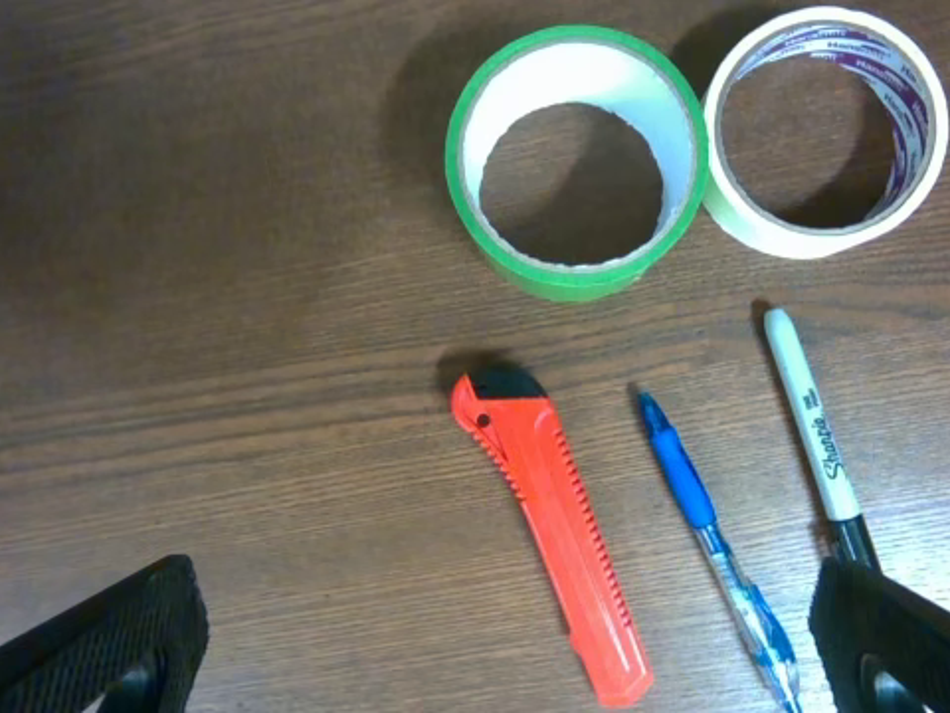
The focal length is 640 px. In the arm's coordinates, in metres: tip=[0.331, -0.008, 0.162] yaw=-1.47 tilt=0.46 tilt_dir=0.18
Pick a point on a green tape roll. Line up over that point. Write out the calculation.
Green tape roll: pixel (578, 62)
Spot straight below the gripper: (531, 458)
Offset right in the image: about 0.018 m
Offset up in the image: about 0.145 m
Image right, in the arm's axes = (cos(yaw), sin(yaw)) = (cos(-1.47), sin(-1.47)) = (0.101, -0.995)
Image up, in the arm's axes = (-sin(yaw), cos(yaw)) = (0.995, 0.101)
Move = offset right * image right + offset up * image up = 0.018 * (0.101, -0.995) + 0.145 * (0.995, 0.101) = (0.146, -0.003) m
Target = tip + move = (0.331, -0.008) + (0.146, -0.003) = (0.477, -0.011) m
Length of the move = sqrt(0.146^2 + (-0.003)^2) = 0.146 m
Lined up already (within 0.02 m)? 0.146 >= 0.02, so no
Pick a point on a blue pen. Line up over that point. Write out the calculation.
Blue pen: pixel (762, 634)
Spot straight below the gripper: (531, 458)
Offset right in the image: about 0.092 m
Offset up in the image: about -0.071 m
Image right, in the arm's axes = (cos(yaw), sin(yaw)) = (cos(-1.47), sin(-1.47)) = (0.101, -0.995)
Image up, in the arm's axes = (-sin(yaw), cos(yaw)) = (0.995, 0.101)
Move = offset right * image right + offset up * image up = 0.092 * (0.101, -0.995) + (-0.071) * (0.995, 0.101) = (-0.061, -0.099) m
Target = tip + move = (0.331, -0.008) + (-0.061, -0.099) = (0.270, -0.107) m
Length of the move = sqrt((-0.061)^2 + (-0.099)^2) = 0.116 m
Lined up already (within 0.02 m)? 0.116 >= 0.02, so no
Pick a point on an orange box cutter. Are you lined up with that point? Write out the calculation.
Orange box cutter: pixel (503, 407)
Spot straight below the gripper: (531, 458)
Offset right in the image: about -0.011 m
Offset up in the image: about 0.019 m
Image right, in the arm's axes = (cos(yaw), sin(yaw)) = (cos(-1.47), sin(-1.47)) = (0.101, -0.995)
Image up, in the arm's axes = (-sin(yaw), cos(yaw)) = (0.995, 0.101)
Move = offset right * image right + offset up * image up = -0.011 * (0.101, -0.995) + 0.019 * (0.995, 0.101) = (0.018, 0.013) m
Target = tip + move = (0.331, -0.008) + (0.018, 0.013) = (0.349, 0.005) m
Length of the move = sqrt(0.018^2 + 0.013^2) = 0.022 m
Lined up (within 0.02 m)? 0.022 >= 0.02, so no
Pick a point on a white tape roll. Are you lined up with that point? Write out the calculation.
White tape roll: pixel (838, 36)
Spot straight below the gripper: (531, 458)
Offset right in the image: about 0.118 m
Offset up in the image: about 0.164 m
Image right, in the arm's axes = (cos(yaw), sin(yaw)) = (cos(-1.47), sin(-1.47)) = (0.101, -0.995)
Image up, in the arm's axes = (-sin(yaw), cos(yaw)) = (0.995, 0.101)
Move = offset right * image right + offset up * image up = 0.118 * (0.101, -0.995) + 0.164 * (0.995, 0.101) = (0.175, -0.101) m
Target = tip + move = (0.331, -0.008) + (0.175, -0.101) = (0.506, -0.109) m
Length of the move = sqrt(0.175^2 + (-0.101)^2) = 0.202 m
Lined up (within 0.02 m)? 0.202 >= 0.02, so no
